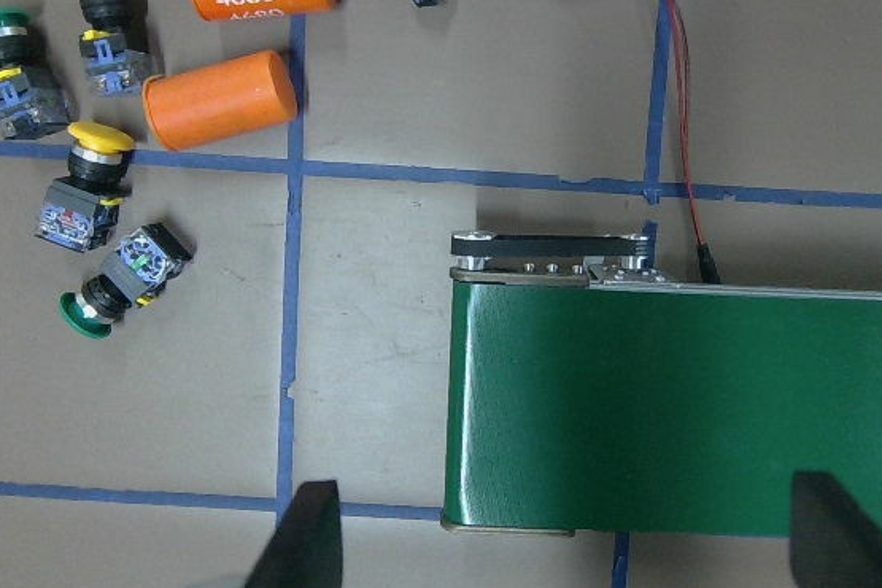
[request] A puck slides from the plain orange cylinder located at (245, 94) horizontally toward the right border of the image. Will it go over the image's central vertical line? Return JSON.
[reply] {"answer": "yes"}
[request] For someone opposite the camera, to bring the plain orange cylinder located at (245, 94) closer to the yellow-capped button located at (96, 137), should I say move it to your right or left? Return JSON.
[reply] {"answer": "right"}
